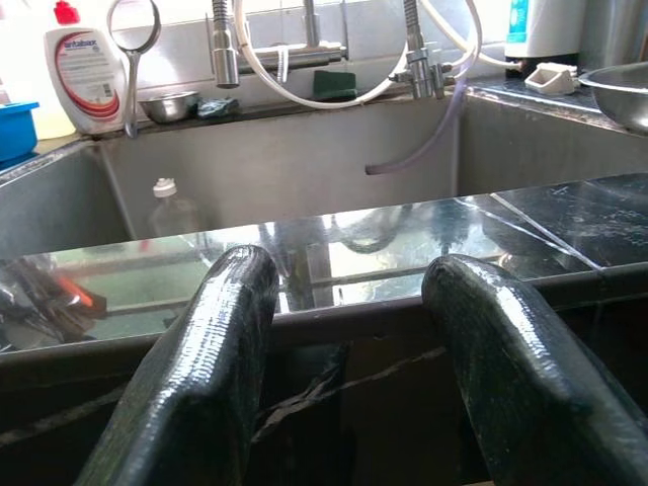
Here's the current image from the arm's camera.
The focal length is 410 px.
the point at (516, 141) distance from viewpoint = 0.445 m.
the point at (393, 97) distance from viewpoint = 0.562 m.
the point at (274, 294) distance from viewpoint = 0.111 m.
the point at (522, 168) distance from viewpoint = 0.439 m.
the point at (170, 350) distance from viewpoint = 0.061 m.
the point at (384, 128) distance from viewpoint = 0.577 m.
